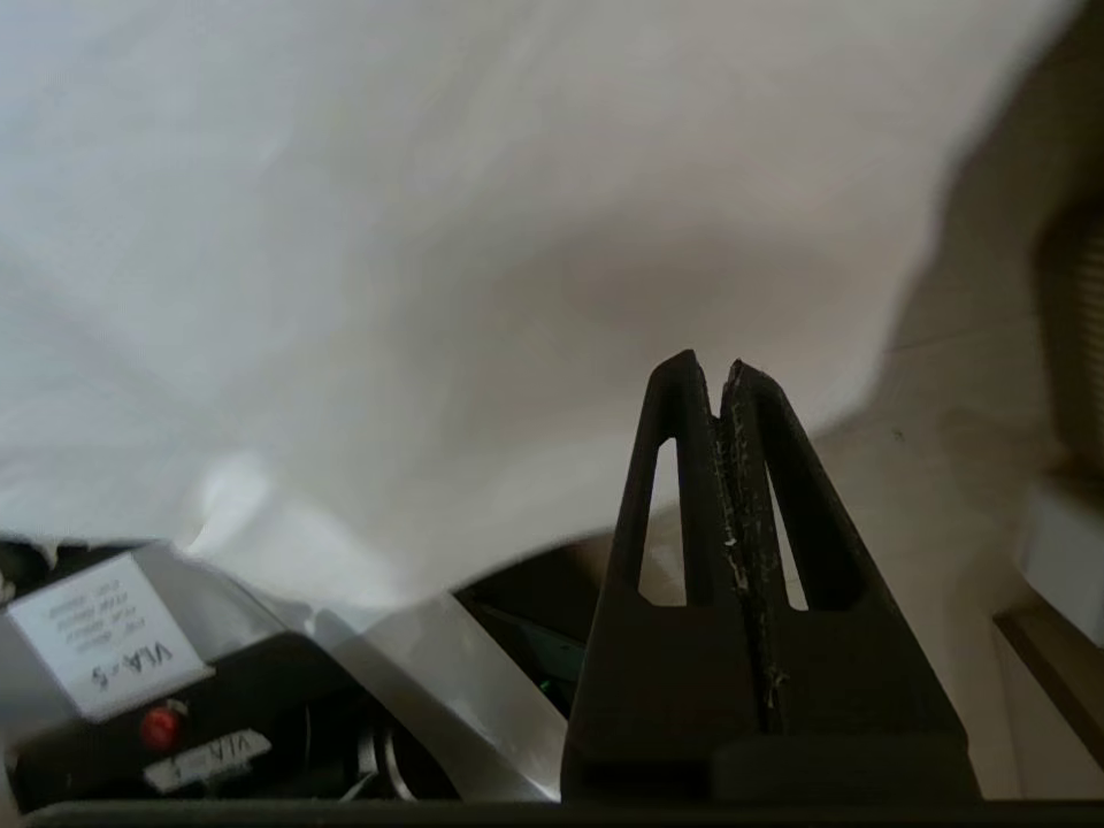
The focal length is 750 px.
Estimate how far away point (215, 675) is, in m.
0.525
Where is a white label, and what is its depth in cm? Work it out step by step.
Position in the image: (96, 625)
Edge pixels: (66, 580), (149, 699)
Apparent size = √((149 − 66)² + (699 − 580)²) = 145 px
True size ≈ 10.3 cm
Depth = focal length × true size ÷ apparent size = 750 × 10.3 ÷ 145 = 53.3 cm
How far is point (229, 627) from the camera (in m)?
0.510
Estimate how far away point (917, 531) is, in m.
0.797
